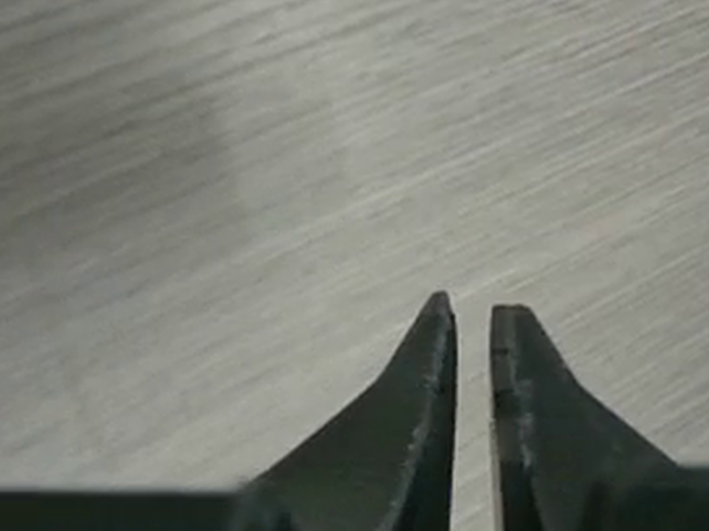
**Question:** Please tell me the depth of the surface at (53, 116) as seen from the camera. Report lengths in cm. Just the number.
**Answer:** 15.9

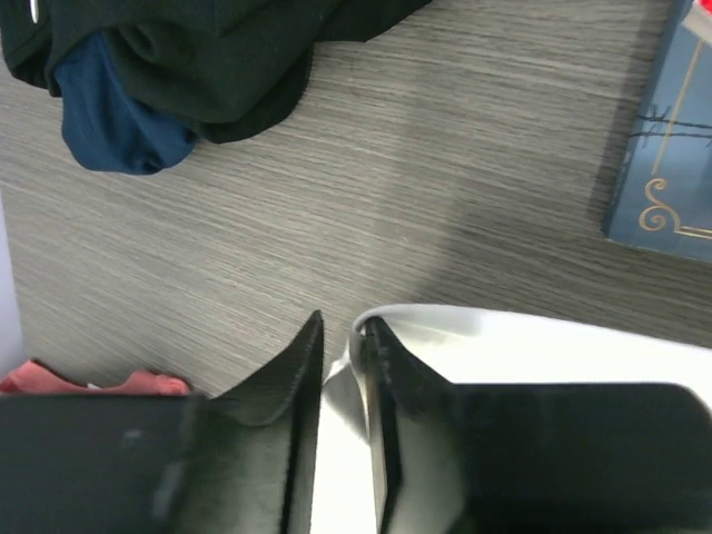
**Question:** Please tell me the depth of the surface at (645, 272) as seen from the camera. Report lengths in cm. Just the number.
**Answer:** 16.3

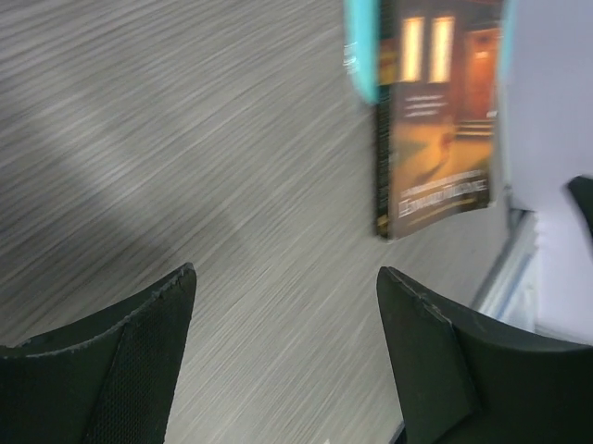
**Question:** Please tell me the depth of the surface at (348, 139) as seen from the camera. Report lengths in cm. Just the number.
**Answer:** 21.8

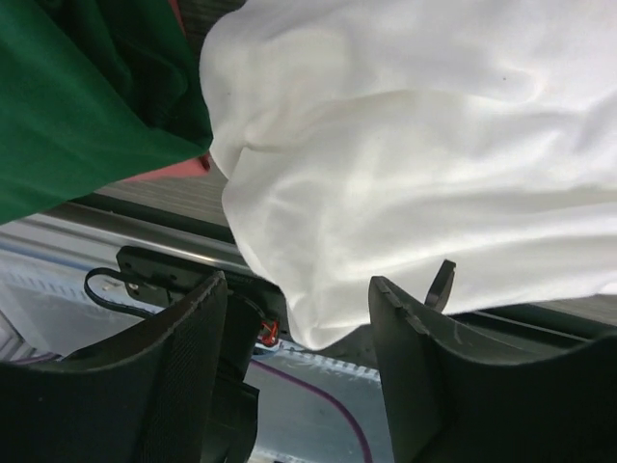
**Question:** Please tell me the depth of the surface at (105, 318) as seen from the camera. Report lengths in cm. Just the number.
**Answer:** 40.5

